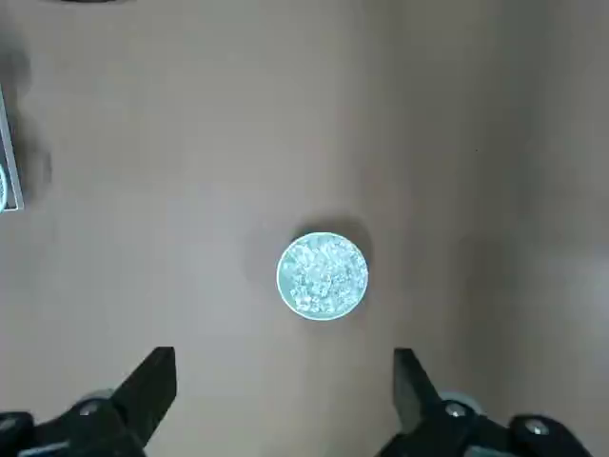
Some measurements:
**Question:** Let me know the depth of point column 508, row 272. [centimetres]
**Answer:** approximately 60.2 centimetres

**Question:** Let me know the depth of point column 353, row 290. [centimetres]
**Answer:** approximately 56.2 centimetres

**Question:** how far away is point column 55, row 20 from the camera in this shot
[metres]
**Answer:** approximately 0.546 metres

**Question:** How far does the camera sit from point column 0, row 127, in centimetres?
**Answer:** approximately 55.3 centimetres

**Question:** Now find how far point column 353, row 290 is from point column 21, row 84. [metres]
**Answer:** approximately 0.596 metres

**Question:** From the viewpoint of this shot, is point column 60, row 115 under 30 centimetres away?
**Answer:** no

